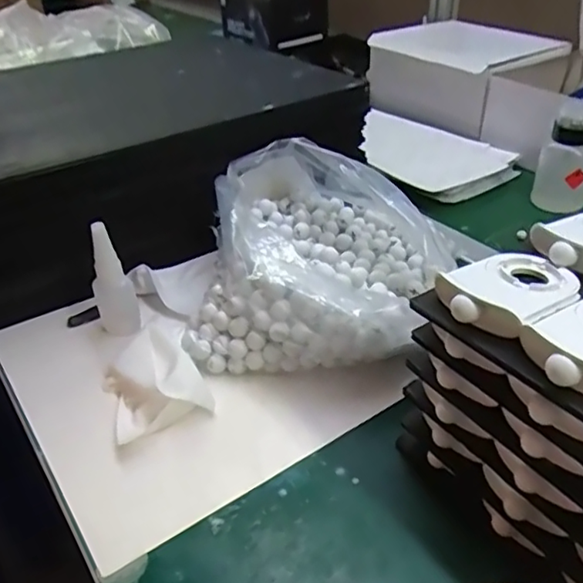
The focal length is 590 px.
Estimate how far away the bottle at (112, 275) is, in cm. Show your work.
Endpoints: (94, 222), (127, 336)
Physical size ≈ 9.9 cm
Size in the image = √((127 − 94)² + (336 − 222)²) = 119 px
Distance from the camera = focal length × physical size ÷ size in the image = 590 × 9.9 ÷ 119 = 49.1 cm
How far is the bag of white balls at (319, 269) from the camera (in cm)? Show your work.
Endpoints: (216, 266), (456, 266)
Physical size ≈ 21.3 cm
Size in the image = 456 − 216 = 240 px
Distance from the camera = focal length × physical size ÷ size in the image = 590 × 21.3 ÷ 240 = 52.4 cm
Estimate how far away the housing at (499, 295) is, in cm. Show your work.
Endpoints: (452, 315), (575, 274)
Physical size ≈ 7.3 cm
Size in the image = √((575 − 452)² + (315 − 274)²) = 130 px
Distance from the camera = focal length × physical size ÷ size in the image = 590 × 7.3 ÷ 130 = 33.1 cm
